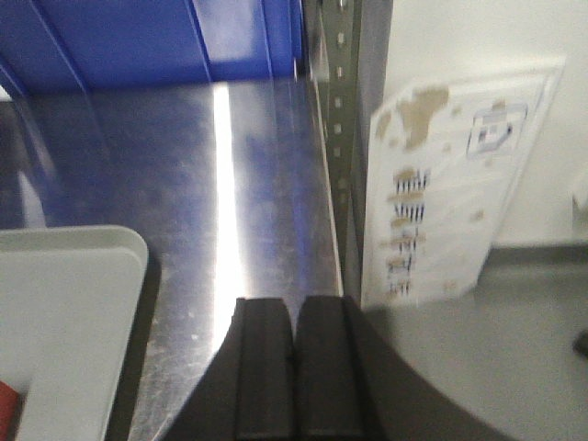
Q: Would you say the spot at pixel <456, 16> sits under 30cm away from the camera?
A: No
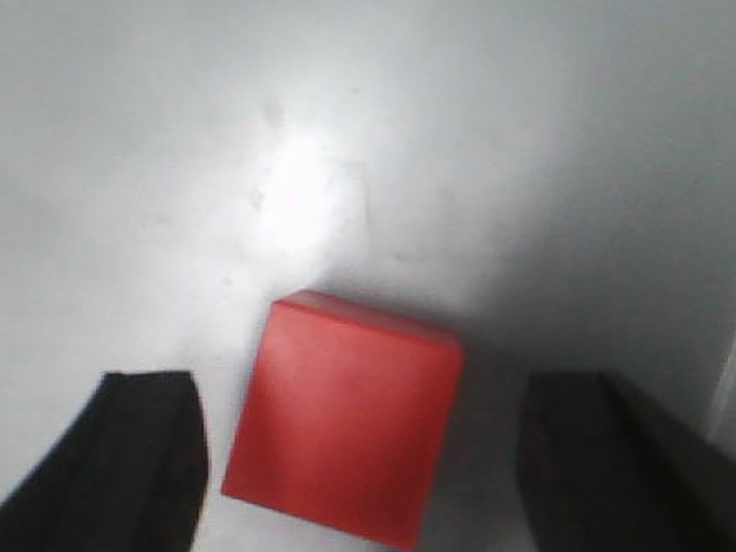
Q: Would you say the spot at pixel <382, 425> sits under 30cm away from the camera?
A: Yes
